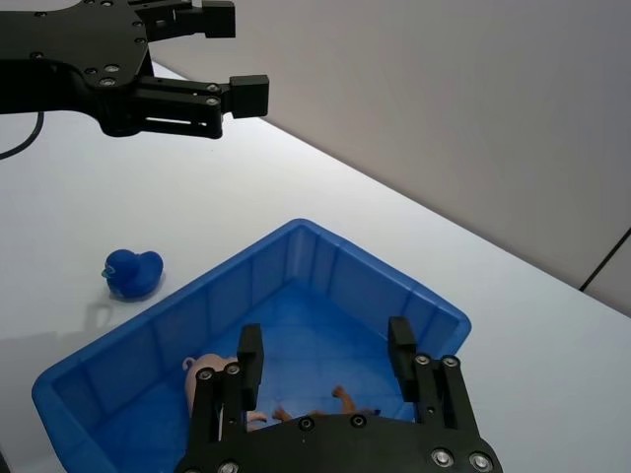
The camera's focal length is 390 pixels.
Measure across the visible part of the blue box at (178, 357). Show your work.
True size ≈ 28.1 cm
Edges: (33, 389), (443, 299)
Apparent size = √((443 − 33)² + (389 − 299)²) = 420 px
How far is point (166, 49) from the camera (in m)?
0.83
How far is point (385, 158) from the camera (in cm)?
57.4
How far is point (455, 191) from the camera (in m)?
0.52
